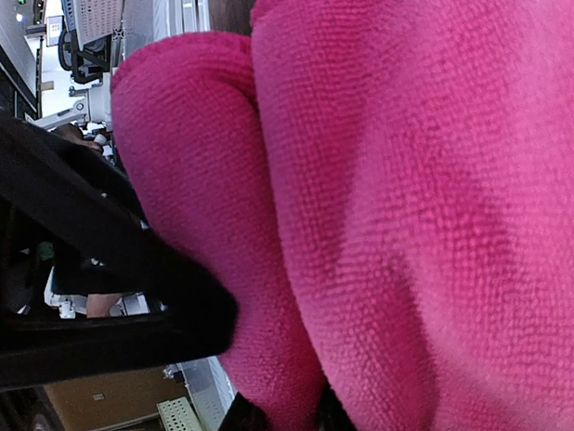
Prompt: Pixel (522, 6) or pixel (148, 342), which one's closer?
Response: Pixel (522, 6).

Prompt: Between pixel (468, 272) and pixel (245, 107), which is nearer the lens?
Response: Pixel (468, 272).

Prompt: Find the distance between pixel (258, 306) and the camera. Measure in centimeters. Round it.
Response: 7 cm.

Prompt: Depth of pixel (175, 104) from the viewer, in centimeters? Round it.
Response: 6 cm.

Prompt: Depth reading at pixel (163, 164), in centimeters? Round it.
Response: 6 cm.

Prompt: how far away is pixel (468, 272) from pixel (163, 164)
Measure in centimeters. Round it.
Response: 6 cm.

